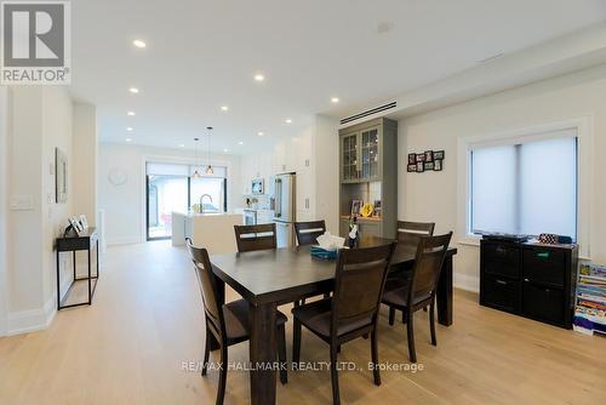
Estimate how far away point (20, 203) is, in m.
2.529
